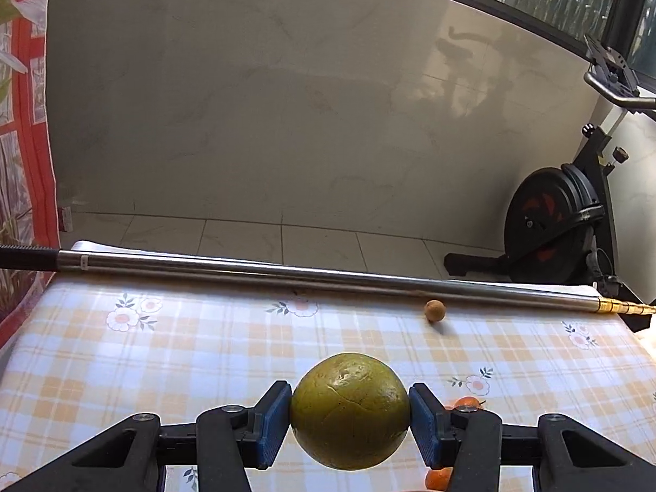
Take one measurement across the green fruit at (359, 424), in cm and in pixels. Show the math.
Actual size ≈ 4.0 cm
Edges: (314, 367), (386, 458)
Size in the image = √((386 - 314)² + (458 - 367)²) = 116 px
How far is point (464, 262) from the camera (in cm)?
155.6
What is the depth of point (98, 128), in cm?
116.5
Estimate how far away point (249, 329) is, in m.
0.44
